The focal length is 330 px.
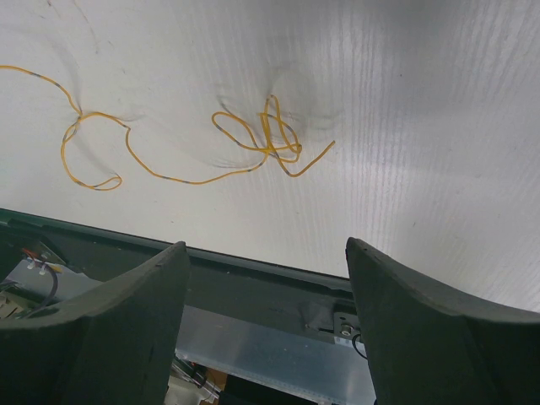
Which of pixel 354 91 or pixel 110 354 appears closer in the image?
pixel 110 354

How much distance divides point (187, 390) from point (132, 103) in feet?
3.35

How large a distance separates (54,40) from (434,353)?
240 millimetres

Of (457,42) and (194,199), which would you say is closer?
(457,42)

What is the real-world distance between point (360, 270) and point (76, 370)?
0.324 feet

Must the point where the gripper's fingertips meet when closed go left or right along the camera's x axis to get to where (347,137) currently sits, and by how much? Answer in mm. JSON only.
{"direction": "right", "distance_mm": 43}

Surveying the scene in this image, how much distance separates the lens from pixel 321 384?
1.981 ft

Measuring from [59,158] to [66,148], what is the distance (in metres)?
0.02

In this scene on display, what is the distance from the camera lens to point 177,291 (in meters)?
0.13

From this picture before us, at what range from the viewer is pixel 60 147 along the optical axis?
0.28 metres

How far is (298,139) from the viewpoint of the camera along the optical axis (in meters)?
0.19

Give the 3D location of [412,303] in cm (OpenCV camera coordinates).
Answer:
(3.5, 2.4, 8.2)

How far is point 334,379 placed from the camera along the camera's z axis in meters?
0.55

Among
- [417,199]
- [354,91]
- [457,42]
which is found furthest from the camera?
[417,199]

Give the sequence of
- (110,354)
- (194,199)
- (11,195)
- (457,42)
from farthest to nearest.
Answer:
1. (11,195)
2. (194,199)
3. (457,42)
4. (110,354)

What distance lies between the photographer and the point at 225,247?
0.32m

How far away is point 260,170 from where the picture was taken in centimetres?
22.1

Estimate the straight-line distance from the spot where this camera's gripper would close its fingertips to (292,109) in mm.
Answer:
76

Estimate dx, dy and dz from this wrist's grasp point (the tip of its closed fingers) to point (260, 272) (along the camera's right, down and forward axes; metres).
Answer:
(-0.010, 0.051, 0.192)

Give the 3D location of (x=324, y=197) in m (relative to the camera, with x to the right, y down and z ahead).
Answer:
(0.036, -0.006, 0.222)

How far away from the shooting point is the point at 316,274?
308mm

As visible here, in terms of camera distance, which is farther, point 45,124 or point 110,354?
point 45,124

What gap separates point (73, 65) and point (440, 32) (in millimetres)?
203

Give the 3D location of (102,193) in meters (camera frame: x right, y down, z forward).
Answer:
(-0.162, -0.013, 0.315)

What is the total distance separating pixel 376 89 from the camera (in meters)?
0.15

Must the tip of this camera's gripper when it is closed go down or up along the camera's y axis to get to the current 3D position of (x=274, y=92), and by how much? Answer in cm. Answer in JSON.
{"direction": "up", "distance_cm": 7.8}

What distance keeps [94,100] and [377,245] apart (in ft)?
0.73
